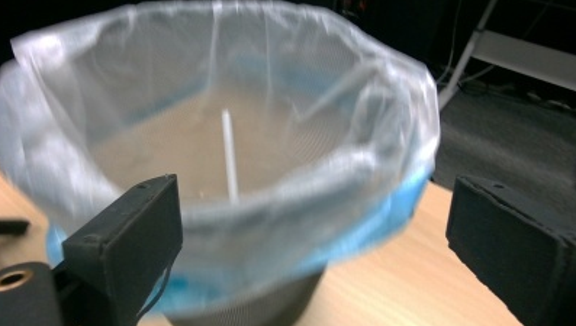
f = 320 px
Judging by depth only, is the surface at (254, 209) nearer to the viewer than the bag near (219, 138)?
yep
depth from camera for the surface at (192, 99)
31.8 cm
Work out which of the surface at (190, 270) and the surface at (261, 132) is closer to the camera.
the surface at (190, 270)
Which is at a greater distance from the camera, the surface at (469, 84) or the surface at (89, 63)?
the surface at (469, 84)
